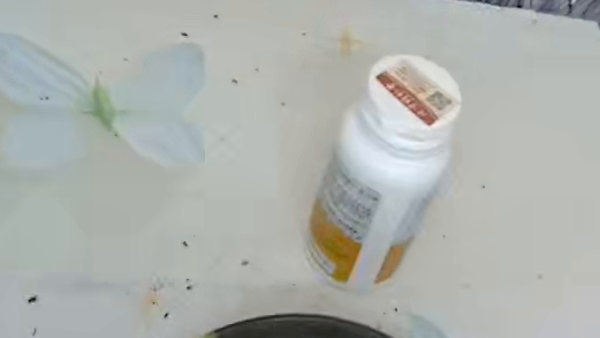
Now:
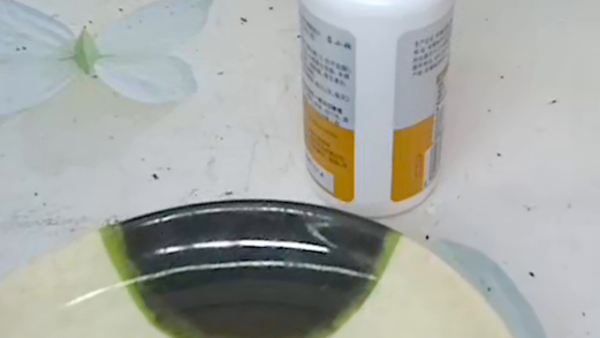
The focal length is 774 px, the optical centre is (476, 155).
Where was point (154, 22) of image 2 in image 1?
[158, 77]
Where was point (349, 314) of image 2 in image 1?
out of view
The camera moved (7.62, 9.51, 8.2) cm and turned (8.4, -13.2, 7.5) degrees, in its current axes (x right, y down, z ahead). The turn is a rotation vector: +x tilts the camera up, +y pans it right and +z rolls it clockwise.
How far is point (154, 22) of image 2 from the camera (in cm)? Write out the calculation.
In image 1: (158, 77)
Lens distortion: small, but non-square pixels can throw off triangulation
Depth by eye: about 34.9 cm
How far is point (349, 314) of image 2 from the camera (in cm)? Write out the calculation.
In image 1: out of view, so can't triangulate
Depth by eye: about 20.7 cm
